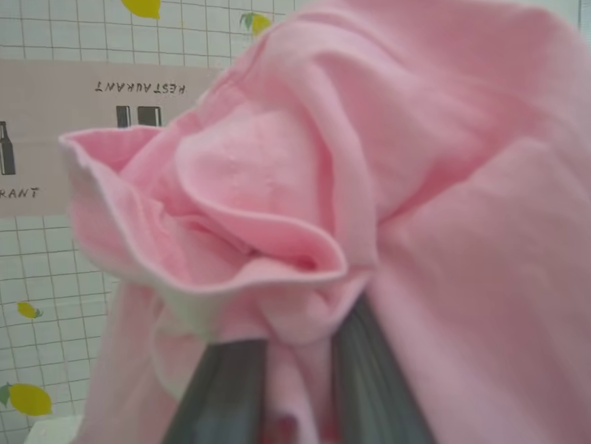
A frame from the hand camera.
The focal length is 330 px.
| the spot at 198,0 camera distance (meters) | 0.63 |
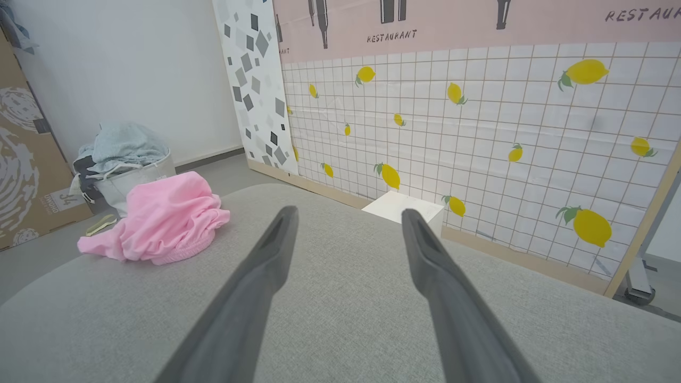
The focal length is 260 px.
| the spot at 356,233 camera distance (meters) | 0.40 |
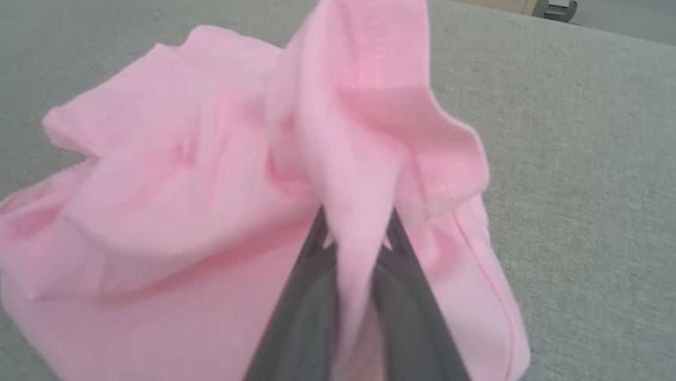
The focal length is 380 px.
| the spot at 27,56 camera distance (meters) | 0.29 |
